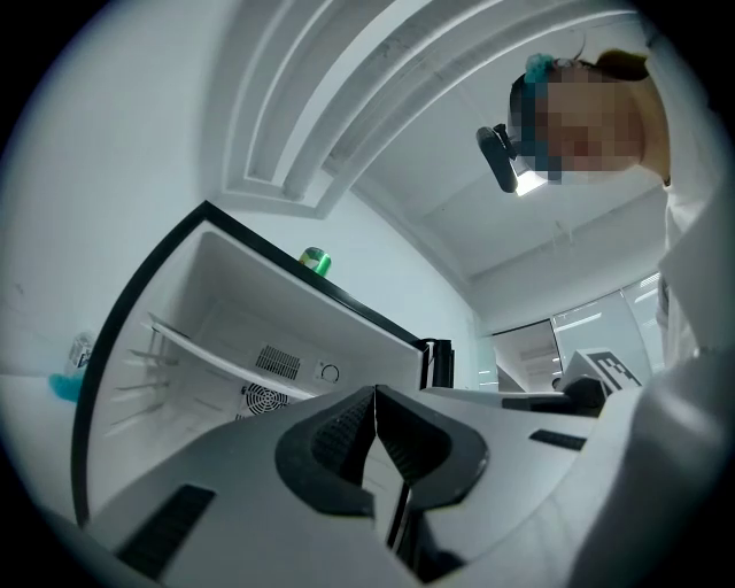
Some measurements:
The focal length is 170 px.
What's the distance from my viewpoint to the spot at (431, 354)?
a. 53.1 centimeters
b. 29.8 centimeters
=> b
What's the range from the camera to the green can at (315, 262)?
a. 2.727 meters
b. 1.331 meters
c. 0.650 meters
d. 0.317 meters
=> d
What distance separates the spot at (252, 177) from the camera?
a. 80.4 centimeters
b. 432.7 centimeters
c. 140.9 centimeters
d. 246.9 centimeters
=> a
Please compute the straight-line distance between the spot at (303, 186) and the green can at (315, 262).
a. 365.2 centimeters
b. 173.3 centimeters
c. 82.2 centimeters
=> c
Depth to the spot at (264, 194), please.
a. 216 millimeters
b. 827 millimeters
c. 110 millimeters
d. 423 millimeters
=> b
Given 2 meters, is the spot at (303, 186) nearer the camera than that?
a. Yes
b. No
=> a
